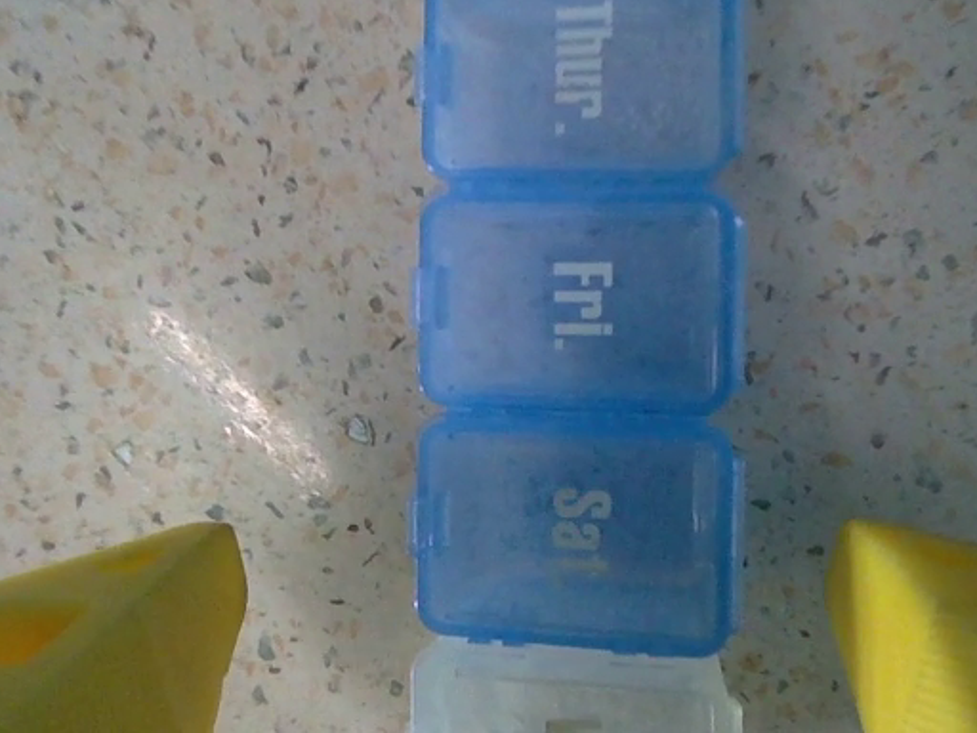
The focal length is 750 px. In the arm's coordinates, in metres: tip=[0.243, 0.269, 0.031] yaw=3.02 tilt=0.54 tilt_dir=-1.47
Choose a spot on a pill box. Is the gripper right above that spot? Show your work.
Pill box: pixel (577, 333)
Where the gripper would land: (534, 556)
Error right in the picture ≈ 0.006 m
Error up in the picture ≈ 0.029 m
Picture right, in the arm's axes = (cos(yaw), sin(yaw)) = (cos(3.02), sin(3.02)) = (-0.993, 0.121)
Picture up, in the arm's axes = (-sin(yaw), cos(yaw)) = (-0.121, -0.993)
Move = error right · picture right + error up · picture up = 0.006 · (-0.993, 0.121) + 0.029 · (-0.121, -0.993) = (-0.009, -0.028) m
Goal = tip + move = (0.243, 0.269) + (-0.009, -0.028) = (0.234, 0.241) m
Distance to move = √((-0.009)² + (-0.028)²) = 0.029 m
Lined up (within 0.02 m)? 0.029 ≥ 0.02, so no
